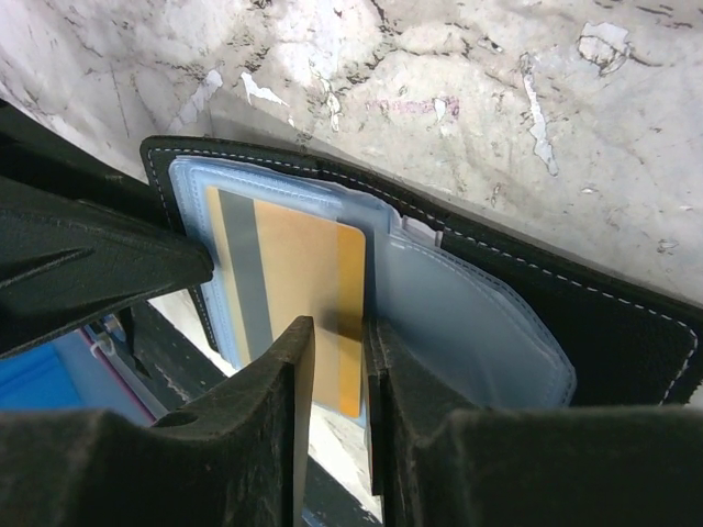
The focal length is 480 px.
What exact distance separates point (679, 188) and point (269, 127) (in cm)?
11.1

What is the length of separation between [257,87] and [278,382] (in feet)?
0.307

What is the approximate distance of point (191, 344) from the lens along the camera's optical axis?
0.950 feet

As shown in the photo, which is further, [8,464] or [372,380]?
[372,380]

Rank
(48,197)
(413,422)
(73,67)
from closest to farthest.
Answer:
(413,422), (48,197), (73,67)

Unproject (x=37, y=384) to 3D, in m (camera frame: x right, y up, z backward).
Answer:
(-0.439, -0.170, -0.669)

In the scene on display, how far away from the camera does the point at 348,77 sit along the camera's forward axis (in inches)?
4.69

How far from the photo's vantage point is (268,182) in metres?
0.134

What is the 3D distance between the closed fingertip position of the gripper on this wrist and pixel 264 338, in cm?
4.0

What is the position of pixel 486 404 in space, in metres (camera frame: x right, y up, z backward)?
(0.036, -0.037, -0.125)

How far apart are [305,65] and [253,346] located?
4.09 inches

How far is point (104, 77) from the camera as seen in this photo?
0.211m

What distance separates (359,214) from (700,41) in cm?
7.8

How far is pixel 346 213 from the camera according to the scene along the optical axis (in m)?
0.126

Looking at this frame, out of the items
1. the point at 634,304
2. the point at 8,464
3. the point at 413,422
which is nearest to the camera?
the point at 8,464

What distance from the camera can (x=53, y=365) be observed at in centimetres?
68.4

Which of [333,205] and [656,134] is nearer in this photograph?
[656,134]

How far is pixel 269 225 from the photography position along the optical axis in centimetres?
14.3

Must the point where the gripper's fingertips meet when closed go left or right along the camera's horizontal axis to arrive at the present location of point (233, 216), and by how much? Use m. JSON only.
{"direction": "left", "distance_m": 0.033}

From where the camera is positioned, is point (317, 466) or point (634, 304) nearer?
point (634, 304)

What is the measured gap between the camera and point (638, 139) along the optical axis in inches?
3.23

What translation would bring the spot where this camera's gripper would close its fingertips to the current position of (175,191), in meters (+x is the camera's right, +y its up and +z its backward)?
(-0.052, 0.042, -0.001)

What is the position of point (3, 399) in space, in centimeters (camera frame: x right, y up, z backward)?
(-46.1, -18.0, -63.3)

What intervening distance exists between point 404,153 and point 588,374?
67mm

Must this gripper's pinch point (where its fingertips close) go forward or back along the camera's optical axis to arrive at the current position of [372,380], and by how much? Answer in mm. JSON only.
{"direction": "back", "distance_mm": 52}

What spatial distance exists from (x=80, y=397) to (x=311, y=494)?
60.1cm

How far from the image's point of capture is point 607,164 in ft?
0.286
